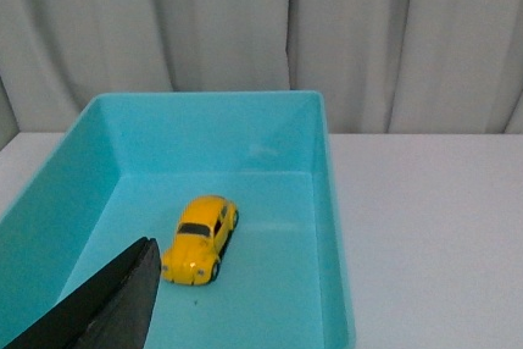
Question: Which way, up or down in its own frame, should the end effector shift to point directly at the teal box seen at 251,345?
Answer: down

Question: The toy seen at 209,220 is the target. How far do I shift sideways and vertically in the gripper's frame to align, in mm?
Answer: left: 90mm, down: 200mm

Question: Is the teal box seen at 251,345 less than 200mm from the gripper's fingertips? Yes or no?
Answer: no

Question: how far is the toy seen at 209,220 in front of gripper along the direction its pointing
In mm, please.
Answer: about 250mm

